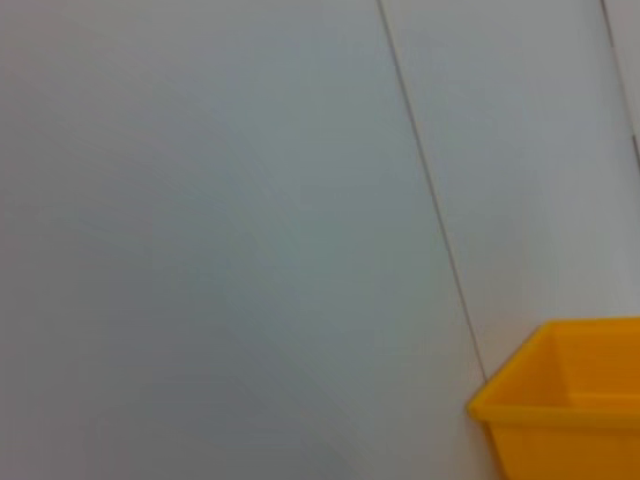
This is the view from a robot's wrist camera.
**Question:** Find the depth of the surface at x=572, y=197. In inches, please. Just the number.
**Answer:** 25.8

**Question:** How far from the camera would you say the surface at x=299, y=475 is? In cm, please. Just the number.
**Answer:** 36.0

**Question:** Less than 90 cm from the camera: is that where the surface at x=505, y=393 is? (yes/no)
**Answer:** Yes.

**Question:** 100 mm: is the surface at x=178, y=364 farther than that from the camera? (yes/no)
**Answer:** Yes.

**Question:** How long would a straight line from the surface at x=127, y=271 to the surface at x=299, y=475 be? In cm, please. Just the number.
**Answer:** 14.4

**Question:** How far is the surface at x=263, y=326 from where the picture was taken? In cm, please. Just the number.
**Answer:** 35.3

